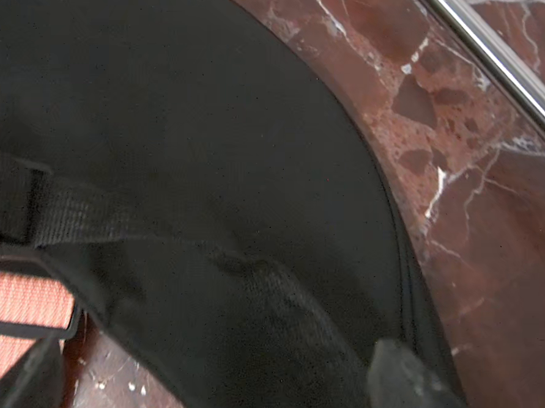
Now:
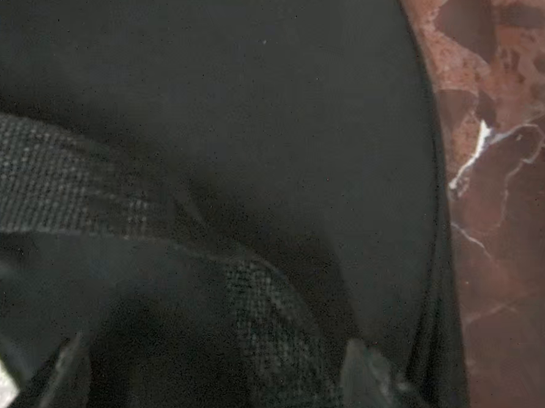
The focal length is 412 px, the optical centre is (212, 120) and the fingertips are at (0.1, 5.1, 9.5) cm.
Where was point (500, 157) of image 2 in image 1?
[456, 191]
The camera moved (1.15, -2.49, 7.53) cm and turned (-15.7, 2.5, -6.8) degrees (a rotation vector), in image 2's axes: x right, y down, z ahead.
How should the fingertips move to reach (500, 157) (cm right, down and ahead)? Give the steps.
In image 1: (456, 191)
Lens distortion: small
With the camera's turn undone = (456, 191) rotated by (15.7, -2.5, 6.8) degrees = (425, 103)
Shift in x = 425 - 500 = -75 px
Pixels from centre = 425 - 212 = 213 px
Depth = (focal length × move right - pixels from centre × move ahead) / shift = (412 × 1.15 - 213 × 7.53) / (-75) = (473.8 - 1603.89) / (-75) = -1130.09 / (-75) = 15.1 cm
Right of the camera = (x - centre x) × depth / focal length = (500 - 212) × 15.1 / 412 = 10.6 cm
Down from the camera = (y - centre y) × depth / focal length = (157 - 120) × 15.1 / 412 = 1.4 cm
From the fingertips = (right, down, depth) - fingertips = (10.6, 1.4, 15.1) - (0.1, 5.1, 9.5) = (10.5, -3.7, 5.6) cm
Would closing now pinch that exact spot? no
